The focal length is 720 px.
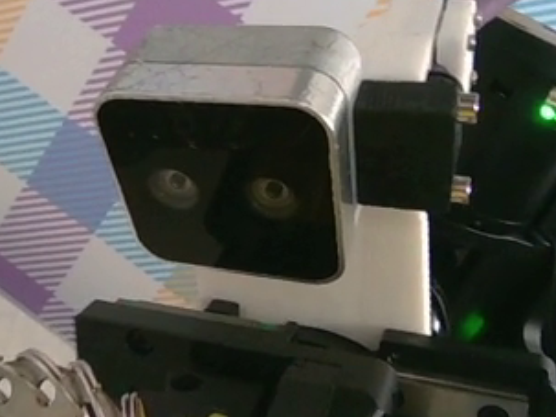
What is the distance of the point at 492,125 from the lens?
194 millimetres

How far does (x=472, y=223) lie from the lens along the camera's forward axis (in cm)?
20.6

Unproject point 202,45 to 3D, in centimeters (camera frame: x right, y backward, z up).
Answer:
(-1.3, -12.3, 2.8)

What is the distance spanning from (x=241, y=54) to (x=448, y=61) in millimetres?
39

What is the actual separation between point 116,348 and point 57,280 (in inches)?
24.65

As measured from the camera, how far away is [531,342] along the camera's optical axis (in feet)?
0.716

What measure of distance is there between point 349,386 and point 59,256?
2.129 ft

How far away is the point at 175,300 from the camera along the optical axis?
2.421 feet

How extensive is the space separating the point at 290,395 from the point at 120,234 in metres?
0.608

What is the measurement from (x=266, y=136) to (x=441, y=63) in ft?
0.127

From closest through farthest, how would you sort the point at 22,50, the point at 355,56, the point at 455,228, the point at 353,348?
the point at 355,56
the point at 353,348
the point at 455,228
the point at 22,50

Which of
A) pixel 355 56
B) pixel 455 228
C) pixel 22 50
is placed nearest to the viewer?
pixel 355 56

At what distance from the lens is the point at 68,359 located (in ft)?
2.201

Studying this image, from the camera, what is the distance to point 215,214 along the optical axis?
132mm

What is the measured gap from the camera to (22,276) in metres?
0.751

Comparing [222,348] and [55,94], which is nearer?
[222,348]

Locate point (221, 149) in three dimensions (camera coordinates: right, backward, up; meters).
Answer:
(-0.010, -0.121, 0.010)

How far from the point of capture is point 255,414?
0.141 metres

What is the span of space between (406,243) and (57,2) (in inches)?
23.45

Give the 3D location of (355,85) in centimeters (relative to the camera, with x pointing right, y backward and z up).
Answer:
(1.2, -11.9, 2.0)

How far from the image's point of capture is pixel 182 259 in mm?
144

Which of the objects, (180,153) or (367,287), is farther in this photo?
(367,287)

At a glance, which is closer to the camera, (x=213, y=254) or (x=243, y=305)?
(x=213, y=254)
